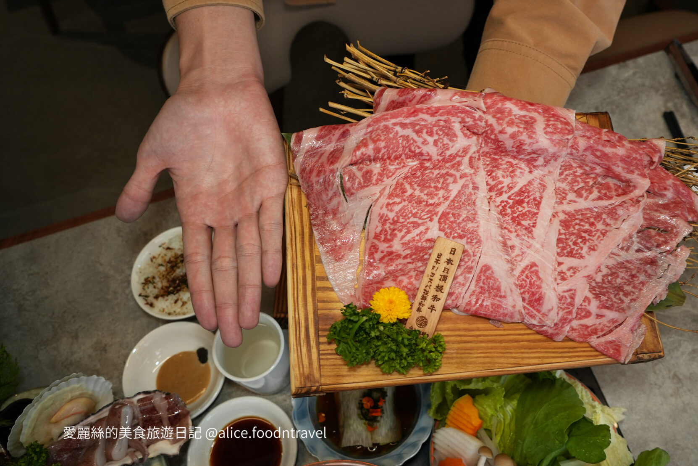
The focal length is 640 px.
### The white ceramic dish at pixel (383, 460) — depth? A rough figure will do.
Around 62 centimetres.

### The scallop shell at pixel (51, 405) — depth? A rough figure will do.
Around 62 centimetres.

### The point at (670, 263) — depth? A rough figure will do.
Around 63 centimetres.

